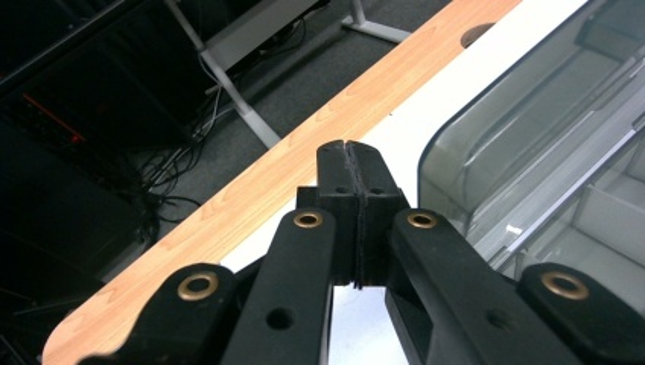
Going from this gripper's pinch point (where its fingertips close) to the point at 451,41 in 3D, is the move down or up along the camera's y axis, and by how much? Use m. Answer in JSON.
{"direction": "up", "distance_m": 0.159}

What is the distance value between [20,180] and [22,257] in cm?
22.9

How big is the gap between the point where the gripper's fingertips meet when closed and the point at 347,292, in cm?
12.9

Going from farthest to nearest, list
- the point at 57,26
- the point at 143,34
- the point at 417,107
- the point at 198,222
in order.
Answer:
the point at 143,34, the point at 57,26, the point at 198,222, the point at 417,107

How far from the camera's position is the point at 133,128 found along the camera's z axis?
1.474 m

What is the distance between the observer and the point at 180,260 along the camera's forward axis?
319 millimetres

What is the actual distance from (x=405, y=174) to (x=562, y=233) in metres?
0.108

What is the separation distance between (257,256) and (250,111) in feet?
4.712

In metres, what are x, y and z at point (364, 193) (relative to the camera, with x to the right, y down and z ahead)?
(0.011, 0.003, 0.086)

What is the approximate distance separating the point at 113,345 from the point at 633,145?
397 millimetres

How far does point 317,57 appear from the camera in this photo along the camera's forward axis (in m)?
1.739

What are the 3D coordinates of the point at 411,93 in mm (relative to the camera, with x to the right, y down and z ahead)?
(92, -92, 341)

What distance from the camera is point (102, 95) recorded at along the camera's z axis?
1315 millimetres

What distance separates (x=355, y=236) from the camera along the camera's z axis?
3.54 inches

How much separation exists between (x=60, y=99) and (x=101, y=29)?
3.226 ft

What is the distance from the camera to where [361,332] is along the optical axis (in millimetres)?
201

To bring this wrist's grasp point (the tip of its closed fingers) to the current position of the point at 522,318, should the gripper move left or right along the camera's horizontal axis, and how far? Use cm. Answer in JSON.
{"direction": "right", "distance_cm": 2.1}

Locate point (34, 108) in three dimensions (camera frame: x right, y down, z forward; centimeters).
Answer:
(-118.6, -30.4, 134.7)

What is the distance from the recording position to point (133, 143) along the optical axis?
1.593 metres

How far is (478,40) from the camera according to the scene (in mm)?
322

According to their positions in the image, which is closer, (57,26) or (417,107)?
(417,107)

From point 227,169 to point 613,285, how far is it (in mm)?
1422

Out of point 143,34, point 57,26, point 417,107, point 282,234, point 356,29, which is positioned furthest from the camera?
point 356,29

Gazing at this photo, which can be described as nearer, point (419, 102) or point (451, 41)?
point (419, 102)

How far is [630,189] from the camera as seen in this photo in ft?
0.623

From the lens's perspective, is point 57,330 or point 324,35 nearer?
point 57,330

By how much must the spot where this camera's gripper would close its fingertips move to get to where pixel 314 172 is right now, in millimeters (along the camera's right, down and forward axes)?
(-18, -12, 213)
